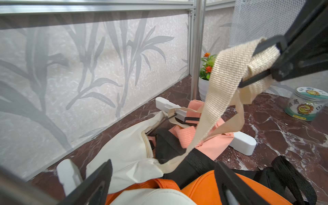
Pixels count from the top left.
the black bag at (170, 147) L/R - Right.
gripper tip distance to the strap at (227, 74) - 9 cm.
